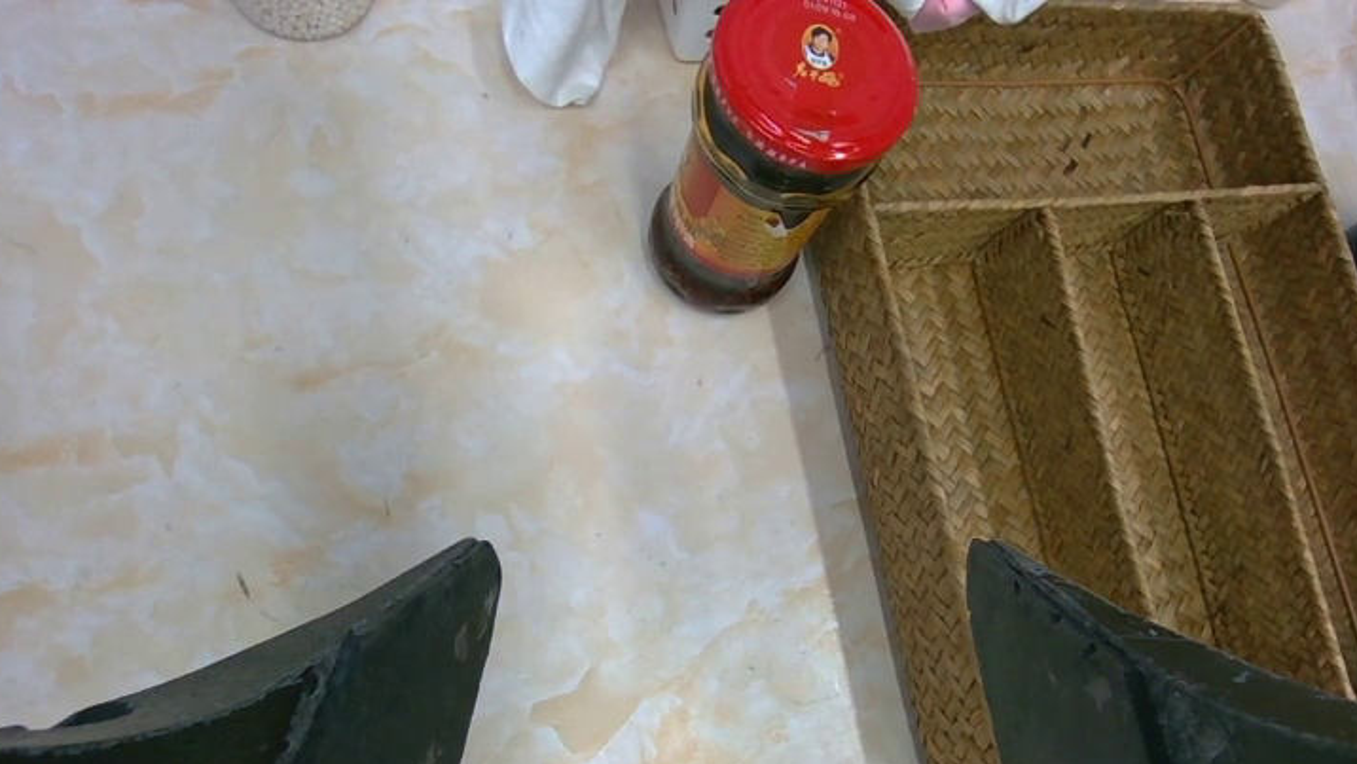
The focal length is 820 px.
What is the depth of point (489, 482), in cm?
32.9
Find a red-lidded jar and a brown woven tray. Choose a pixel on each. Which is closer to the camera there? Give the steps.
Red-lidded jar: pixel (806, 74), depth ≈ 24.4 cm
Brown woven tray: pixel (1124, 397), depth ≈ 41.4 cm
Depths: 24.4 < 41.4
Closer to the camera: red-lidded jar
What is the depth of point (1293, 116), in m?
0.405
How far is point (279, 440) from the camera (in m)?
0.313
